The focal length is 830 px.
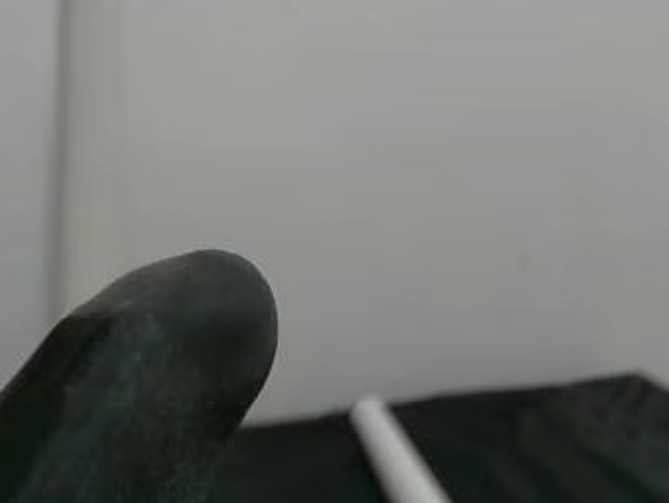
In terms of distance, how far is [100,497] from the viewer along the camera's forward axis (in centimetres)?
6.4

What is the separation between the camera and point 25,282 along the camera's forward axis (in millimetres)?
501

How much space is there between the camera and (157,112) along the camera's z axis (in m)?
0.505

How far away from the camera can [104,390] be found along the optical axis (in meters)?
0.070

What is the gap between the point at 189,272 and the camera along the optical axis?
0.091 meters

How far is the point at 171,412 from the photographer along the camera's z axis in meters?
0.075

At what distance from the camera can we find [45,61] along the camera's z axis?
1.571 ft

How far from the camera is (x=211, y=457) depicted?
0.087m

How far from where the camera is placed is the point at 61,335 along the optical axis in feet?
0.248
